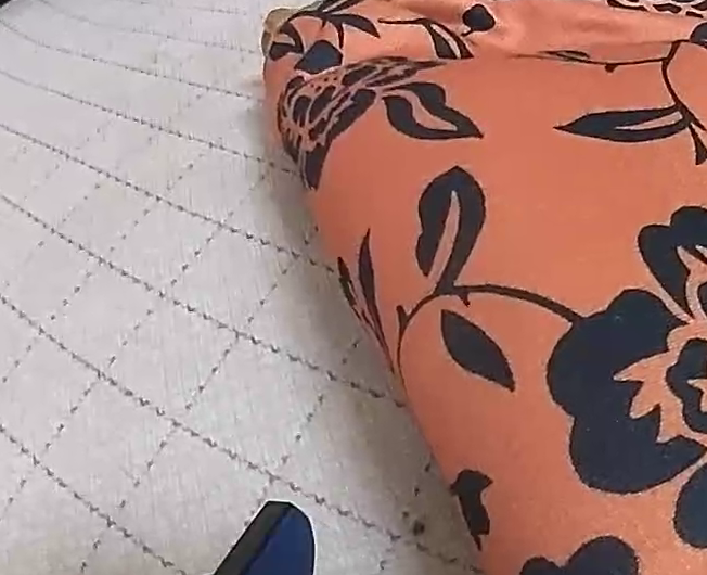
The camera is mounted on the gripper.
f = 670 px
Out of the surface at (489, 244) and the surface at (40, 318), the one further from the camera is the surface at (40, 318).
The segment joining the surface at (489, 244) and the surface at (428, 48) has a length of 13.1 cm.
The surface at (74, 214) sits 25.7 cm from the camera.
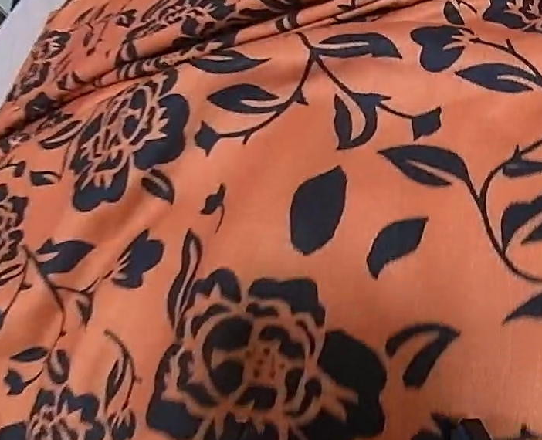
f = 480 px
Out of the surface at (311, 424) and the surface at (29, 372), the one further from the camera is the surface at (29, 372).
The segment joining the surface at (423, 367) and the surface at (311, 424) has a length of 3.6 cm.
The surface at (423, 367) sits 11.8 cm from the camera.
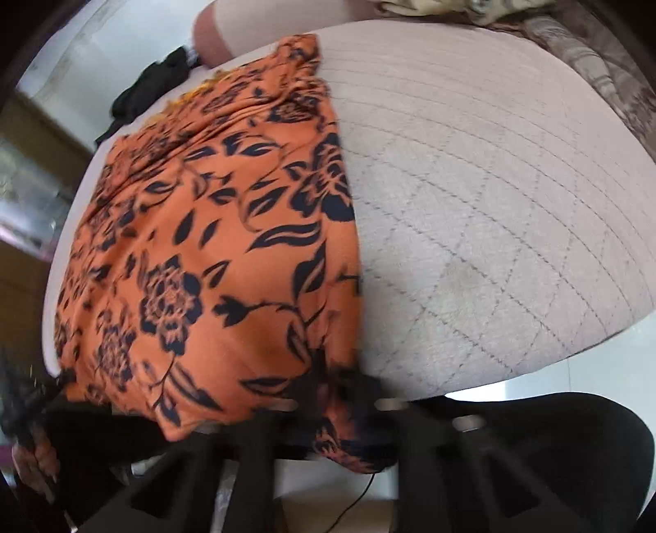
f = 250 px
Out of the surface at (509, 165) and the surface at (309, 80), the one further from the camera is the surface at (309, 80).
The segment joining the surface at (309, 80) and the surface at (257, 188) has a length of 13.9 cm.
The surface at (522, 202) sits 11.8 cm from the camera.
